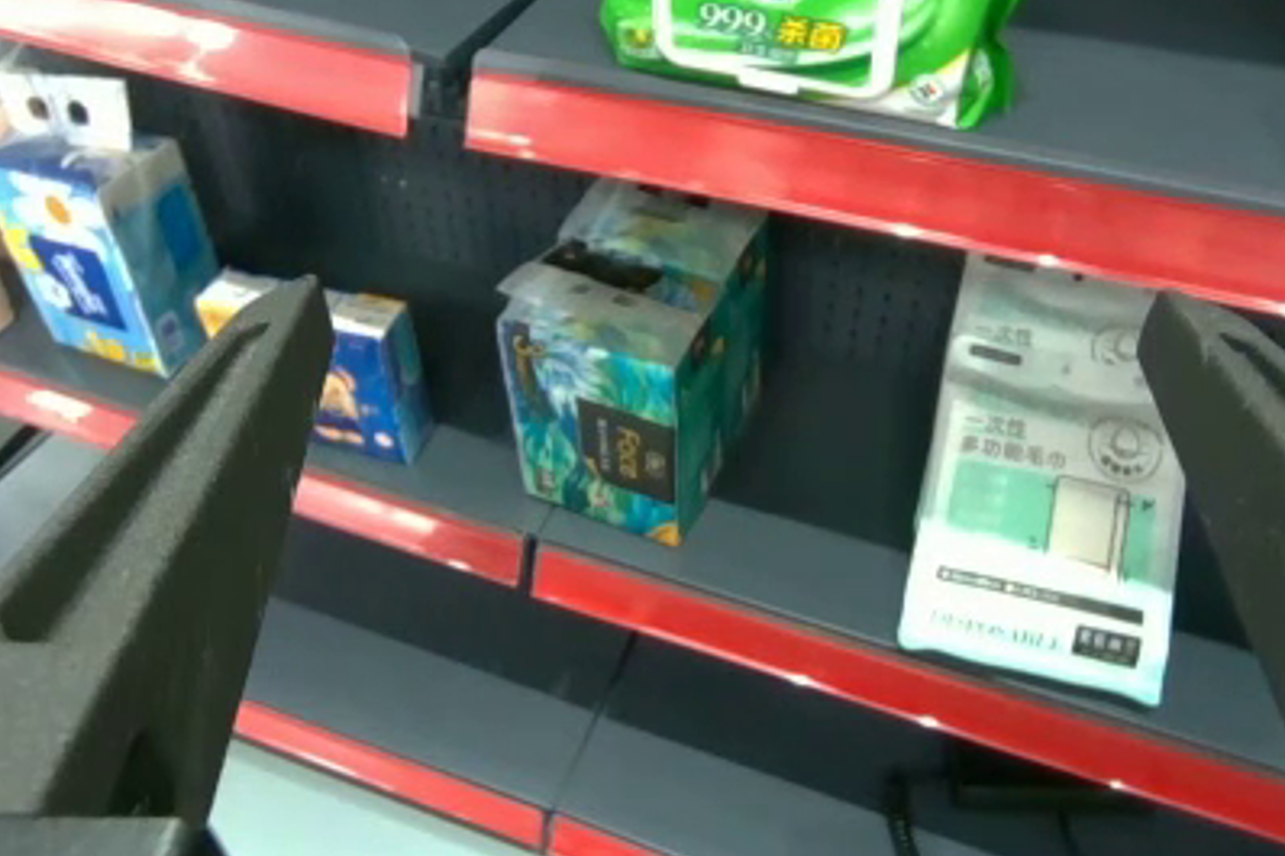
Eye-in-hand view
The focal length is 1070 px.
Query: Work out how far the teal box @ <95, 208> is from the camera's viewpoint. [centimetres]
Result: 78.3 centimetres
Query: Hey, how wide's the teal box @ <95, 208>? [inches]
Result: 6.0 inches
